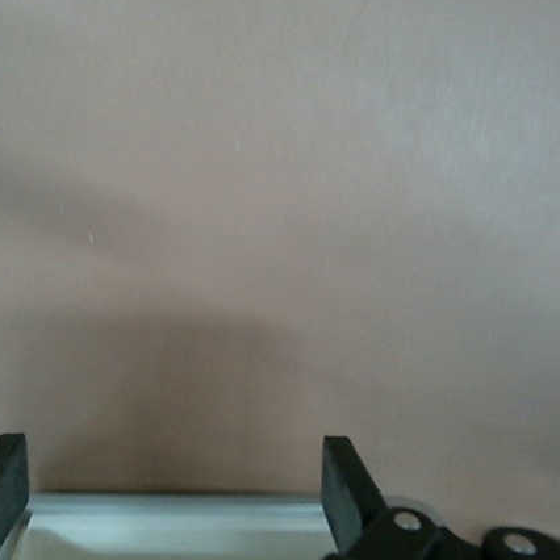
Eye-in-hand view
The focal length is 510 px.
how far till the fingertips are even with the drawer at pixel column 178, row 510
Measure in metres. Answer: 0.219 metres in the pointing direction.
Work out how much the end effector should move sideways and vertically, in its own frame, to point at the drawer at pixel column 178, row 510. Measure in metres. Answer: The gripper should go 0.012 metres left and 0.143 metres down.
